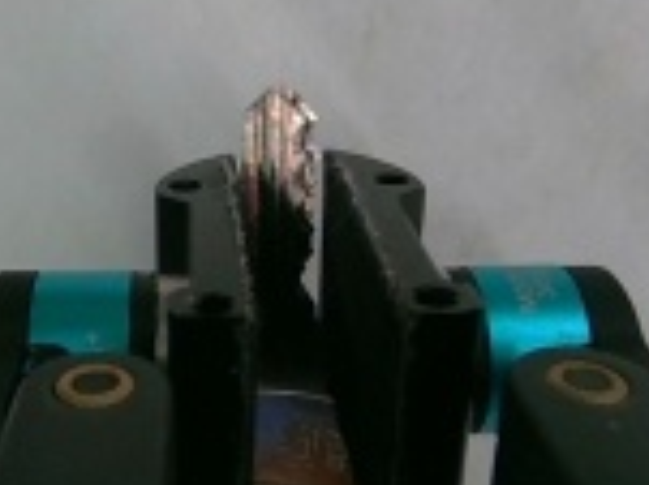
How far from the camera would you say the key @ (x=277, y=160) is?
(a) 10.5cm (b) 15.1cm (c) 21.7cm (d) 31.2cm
(a) 10.5cm
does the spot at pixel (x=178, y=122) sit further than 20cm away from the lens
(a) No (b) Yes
(a) No
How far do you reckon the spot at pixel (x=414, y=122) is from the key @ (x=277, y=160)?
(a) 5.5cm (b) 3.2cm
(b) 3.2cm
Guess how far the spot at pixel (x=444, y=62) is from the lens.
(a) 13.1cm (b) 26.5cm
(a) 13.1cm
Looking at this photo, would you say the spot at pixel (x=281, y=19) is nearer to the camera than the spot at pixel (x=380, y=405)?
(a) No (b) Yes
(a) No
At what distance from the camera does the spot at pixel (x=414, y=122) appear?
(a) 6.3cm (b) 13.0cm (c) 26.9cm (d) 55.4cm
(b) 13.0cm
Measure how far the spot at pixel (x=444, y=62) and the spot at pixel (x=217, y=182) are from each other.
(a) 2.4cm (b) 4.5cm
(b) 4.5cm
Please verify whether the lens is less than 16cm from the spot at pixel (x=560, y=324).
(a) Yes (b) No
(a) Yes
